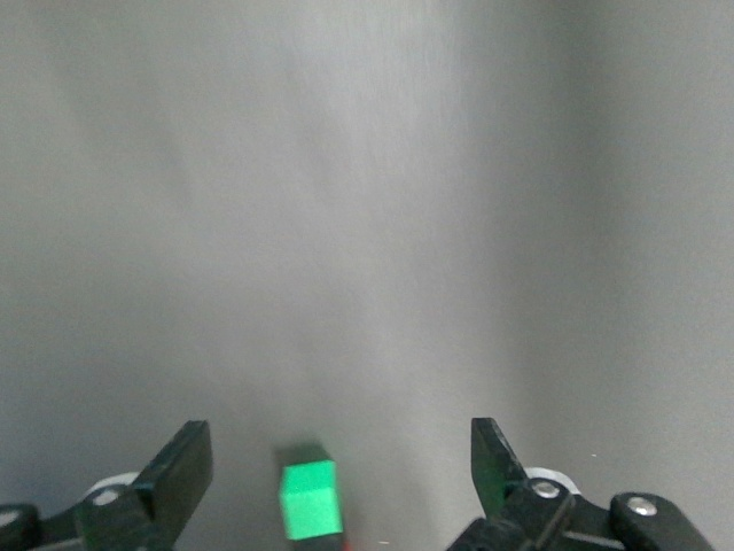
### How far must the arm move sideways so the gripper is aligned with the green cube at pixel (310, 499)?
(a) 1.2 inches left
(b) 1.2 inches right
a

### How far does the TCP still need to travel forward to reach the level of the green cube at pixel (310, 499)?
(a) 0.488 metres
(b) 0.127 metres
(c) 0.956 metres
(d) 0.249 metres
b

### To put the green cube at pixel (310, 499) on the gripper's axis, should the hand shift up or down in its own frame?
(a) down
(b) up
a

